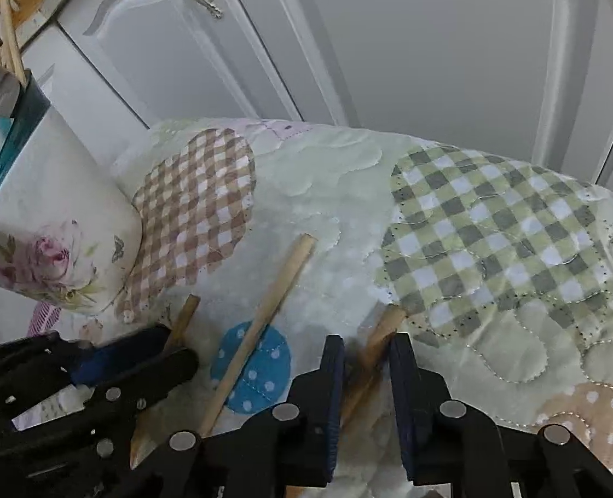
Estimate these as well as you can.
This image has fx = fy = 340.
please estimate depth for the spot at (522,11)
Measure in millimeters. Roughly 201 mm.
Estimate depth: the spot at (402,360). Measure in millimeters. Roughly 99 mm.
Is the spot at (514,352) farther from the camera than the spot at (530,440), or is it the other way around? The spot at (514,352).
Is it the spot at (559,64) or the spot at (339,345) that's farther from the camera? The spot at (559,64).
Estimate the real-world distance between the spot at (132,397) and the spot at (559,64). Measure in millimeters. Roughly 414 mm.
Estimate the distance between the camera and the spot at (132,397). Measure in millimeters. Roughly 117 mm.
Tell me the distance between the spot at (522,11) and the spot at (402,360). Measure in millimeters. Roughly 315 mm.
